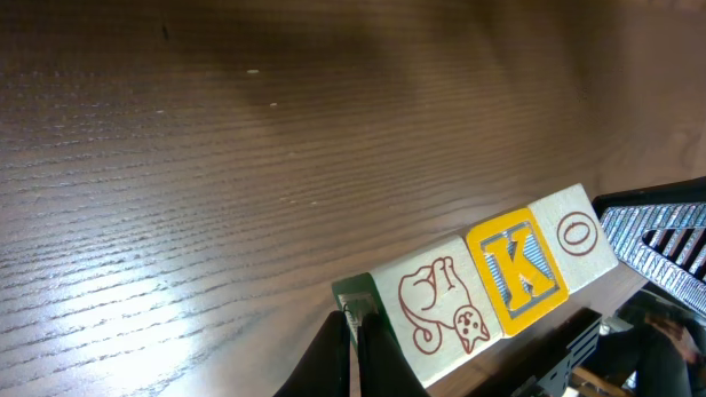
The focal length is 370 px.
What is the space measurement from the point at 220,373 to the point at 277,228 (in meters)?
0.084

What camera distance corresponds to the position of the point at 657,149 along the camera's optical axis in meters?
0.516

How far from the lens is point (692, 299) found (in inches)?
4.77

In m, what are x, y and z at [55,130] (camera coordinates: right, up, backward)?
(-0.106, 0.024, -0.132)

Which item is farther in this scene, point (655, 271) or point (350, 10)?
point (350, 10)

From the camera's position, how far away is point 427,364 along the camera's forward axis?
89mm

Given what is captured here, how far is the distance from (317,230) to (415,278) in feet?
0.405

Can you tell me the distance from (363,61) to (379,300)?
149 millimetres

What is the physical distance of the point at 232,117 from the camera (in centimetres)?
16.8

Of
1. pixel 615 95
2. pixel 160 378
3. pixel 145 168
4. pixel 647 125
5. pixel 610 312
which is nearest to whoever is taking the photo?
pixel 145 168

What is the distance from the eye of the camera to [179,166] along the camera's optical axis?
16.0cm

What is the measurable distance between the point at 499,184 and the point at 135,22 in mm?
270

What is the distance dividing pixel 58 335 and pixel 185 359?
56 millimetres

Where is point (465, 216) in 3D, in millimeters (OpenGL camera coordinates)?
(88, -14, -291)

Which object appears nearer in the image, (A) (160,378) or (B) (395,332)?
(B) (395,332)

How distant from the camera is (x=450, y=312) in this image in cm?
9.5

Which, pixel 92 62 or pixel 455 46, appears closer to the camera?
pixel 92 62

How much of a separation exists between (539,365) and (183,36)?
45.9 centimetres

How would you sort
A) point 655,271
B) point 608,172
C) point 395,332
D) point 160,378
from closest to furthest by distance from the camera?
point 395,332
point 655,271
point 160,378
point 608,172

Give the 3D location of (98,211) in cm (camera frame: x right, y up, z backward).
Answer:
(-10.1, -0.5, -14.7)

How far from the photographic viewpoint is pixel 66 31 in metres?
0.128

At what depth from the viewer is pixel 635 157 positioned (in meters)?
0.479

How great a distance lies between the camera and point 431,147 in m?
0.250
